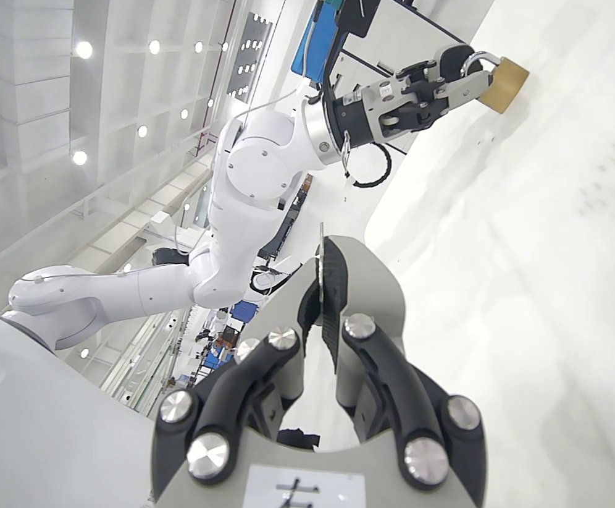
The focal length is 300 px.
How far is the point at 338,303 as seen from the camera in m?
0.103

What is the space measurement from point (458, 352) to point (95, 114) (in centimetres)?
475.6

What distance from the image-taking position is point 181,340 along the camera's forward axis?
5.072 metres

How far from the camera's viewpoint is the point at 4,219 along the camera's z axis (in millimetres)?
3040

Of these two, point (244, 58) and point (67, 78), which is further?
point (244, 58)

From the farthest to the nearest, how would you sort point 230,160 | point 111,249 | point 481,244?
point 111,249, point 230,160, point 481,244

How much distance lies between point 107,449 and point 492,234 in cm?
48.1

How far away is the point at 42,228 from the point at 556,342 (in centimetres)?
483.8

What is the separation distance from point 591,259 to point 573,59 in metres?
0.186

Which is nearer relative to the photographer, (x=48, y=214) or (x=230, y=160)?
(x=230, y=160)

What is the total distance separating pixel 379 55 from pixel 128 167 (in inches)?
170.50

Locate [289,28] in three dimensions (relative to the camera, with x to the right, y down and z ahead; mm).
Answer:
(-314, -4321, 5547)

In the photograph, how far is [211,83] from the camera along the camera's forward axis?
228.28 inches

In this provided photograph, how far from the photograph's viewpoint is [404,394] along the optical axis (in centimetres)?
6.8

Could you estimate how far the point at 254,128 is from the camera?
0.339m

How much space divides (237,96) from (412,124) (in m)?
6.576

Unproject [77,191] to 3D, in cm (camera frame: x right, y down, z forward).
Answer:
(-314.4, -86.2, 389.0)

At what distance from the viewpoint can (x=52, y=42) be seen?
9.065 ft

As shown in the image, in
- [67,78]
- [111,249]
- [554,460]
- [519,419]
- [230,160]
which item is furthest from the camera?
[111,249]

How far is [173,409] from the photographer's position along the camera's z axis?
0.226ft

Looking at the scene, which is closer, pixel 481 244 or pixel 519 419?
pixel 519 419

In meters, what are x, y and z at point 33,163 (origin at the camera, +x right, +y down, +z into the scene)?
(-3.083, -1.022, 3.111)

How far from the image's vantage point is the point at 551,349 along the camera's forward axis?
0.558 feet
